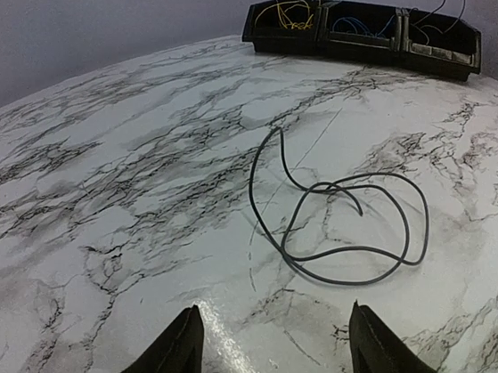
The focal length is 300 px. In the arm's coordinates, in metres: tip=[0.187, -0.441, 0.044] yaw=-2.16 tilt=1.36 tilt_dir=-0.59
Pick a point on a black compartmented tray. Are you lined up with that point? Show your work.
Black compartmented tray: pixel (451, 55)
Where the gripper would land if lowered vertically: (277, 352)
Gap right in the picture ≈ 0.248 m
Gap up in the picture ≈ 0.331 m
Picture right, in the arm's axes = (cos(yaw), sin(yaw)) = (cos(-2.16), sin(-2.16)) = (-0.556, -0.831)
Picture up, in the arm's axes = (-sin(yaw), cos(yaw)) = (0.831, -0.556)
Move = gap right × picture right + gap up × picture up = 0.248 × (-0.556, -0.831) + 0.331 × (0.831, -0.556) = (0.137, -0.390) m
Target = tip + move = (0.187, -0.441) + (0.137, -0.390) = (0.324, -0.831) m
Length of the move = √(0.137² + (-0.390)²) = 0.413 m
Lined up (within 0.02 m)? 0.413 ≥ 0.02, so no
